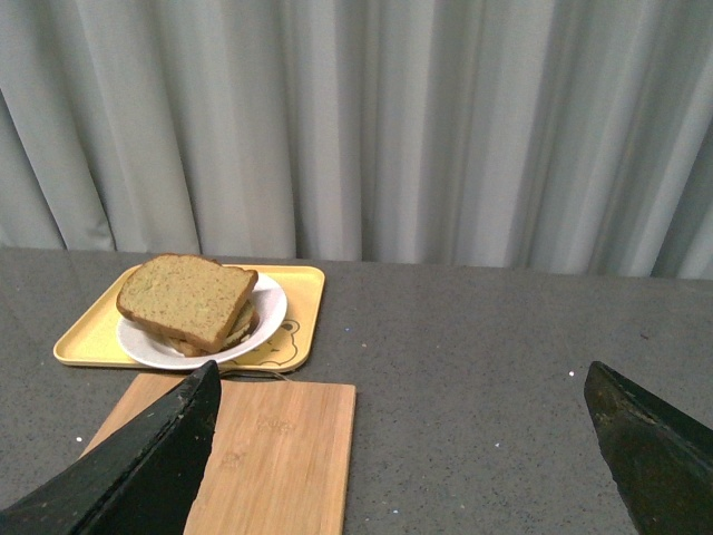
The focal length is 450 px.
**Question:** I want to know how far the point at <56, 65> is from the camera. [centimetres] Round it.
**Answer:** Approximately 61cm.

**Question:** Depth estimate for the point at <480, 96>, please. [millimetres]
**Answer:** Roughly 626mm from the viewpoint.

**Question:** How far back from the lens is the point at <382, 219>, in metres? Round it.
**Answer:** 0.73m.

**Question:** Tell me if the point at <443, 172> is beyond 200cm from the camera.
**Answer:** Nope

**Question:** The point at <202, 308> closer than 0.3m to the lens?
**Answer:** Nope

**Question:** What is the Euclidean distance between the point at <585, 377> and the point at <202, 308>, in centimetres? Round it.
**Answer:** Roughly 44cm in a straight line.

